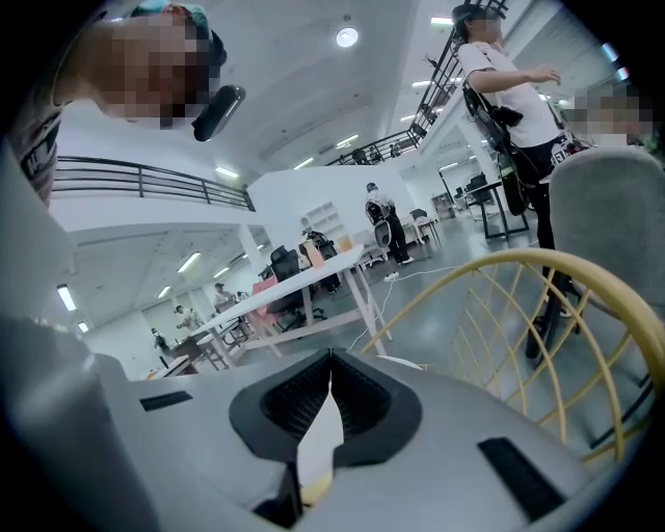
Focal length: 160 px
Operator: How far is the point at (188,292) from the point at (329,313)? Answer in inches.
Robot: Estimated: 250.7 inches.
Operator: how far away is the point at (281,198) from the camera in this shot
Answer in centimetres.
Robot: That's 376.3 centimetres.
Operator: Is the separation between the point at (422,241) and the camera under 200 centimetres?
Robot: Nope
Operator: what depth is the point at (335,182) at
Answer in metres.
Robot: Its depth is about 3.570 metres.
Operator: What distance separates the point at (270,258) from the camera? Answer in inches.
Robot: Approximately 86.7 inches.
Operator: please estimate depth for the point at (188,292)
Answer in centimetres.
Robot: Looks like 488.1 centimetres.
